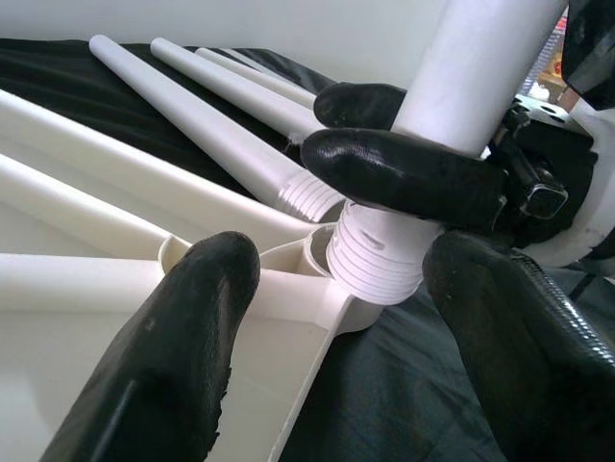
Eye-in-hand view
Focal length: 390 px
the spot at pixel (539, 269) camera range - 7.1 cm.
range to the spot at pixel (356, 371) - 19.8 cm.
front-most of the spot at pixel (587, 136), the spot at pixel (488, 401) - The spot at pixel (488, 401).
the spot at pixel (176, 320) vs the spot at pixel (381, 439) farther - The spot at pixel (381, 439).
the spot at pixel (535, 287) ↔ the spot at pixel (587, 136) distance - 9.3 cm.
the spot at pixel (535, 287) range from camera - 6.6 cm.
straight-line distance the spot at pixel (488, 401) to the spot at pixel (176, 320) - 5.8 cm.
